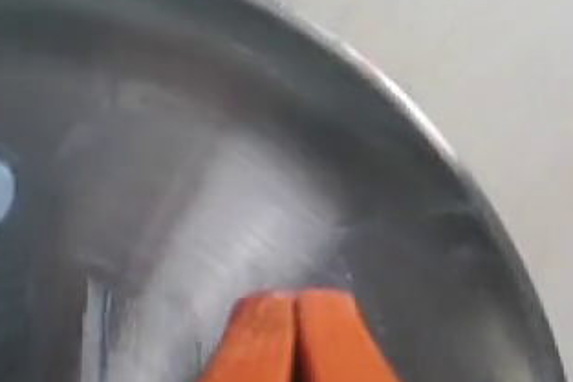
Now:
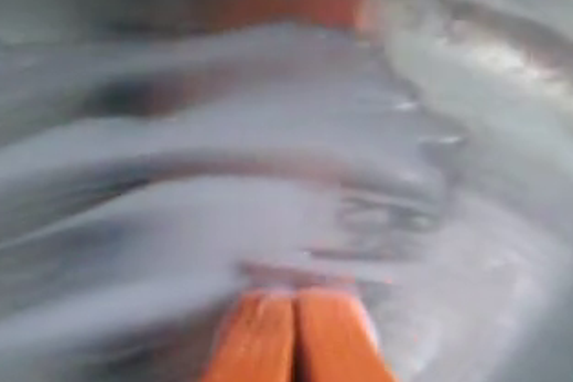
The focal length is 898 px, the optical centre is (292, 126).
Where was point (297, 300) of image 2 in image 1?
moved
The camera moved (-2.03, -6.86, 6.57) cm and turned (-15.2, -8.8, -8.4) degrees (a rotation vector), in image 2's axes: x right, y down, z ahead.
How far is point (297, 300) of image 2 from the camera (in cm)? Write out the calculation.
In image 1: it moved, so can't triangulate
Depth ≈ 11.2 cm
